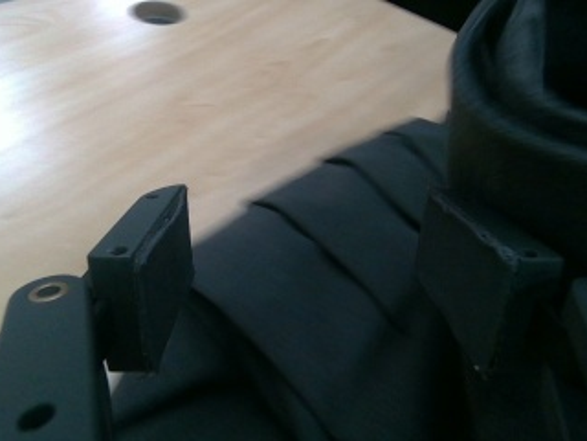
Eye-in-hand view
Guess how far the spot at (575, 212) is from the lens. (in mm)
I'd estimate 77 millimetres.
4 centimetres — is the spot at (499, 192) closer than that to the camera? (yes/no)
No.
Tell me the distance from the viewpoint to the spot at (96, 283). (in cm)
I'd estimate 7.3 centimetres.
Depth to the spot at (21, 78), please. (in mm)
That's 280 millimetres.
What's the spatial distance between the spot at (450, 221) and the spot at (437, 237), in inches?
It comes to 0.3 inches.
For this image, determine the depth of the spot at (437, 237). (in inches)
Approximately 3.9 inches.
